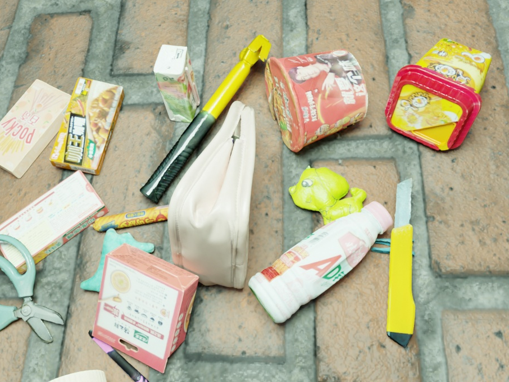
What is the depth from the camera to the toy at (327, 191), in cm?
71.3
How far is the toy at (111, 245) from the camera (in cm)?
71.5
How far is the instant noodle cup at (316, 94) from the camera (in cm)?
73.2
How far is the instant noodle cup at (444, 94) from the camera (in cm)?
72.2
